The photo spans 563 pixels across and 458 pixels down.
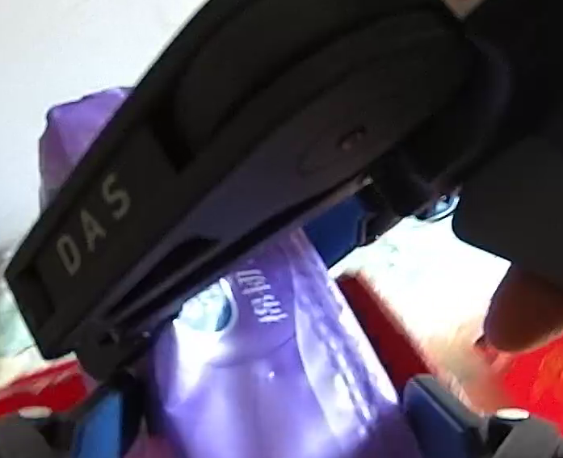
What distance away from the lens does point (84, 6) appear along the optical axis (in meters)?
0.61

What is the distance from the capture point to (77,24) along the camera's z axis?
0.62 m

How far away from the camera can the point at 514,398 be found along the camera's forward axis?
0.44 metres

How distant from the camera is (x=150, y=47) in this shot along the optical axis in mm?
662

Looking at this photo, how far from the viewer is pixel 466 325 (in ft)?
1.66

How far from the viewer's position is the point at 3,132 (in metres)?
0.65

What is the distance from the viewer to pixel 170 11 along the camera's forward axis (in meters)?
0.65

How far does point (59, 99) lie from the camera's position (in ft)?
2.15

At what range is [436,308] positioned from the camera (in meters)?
0.53
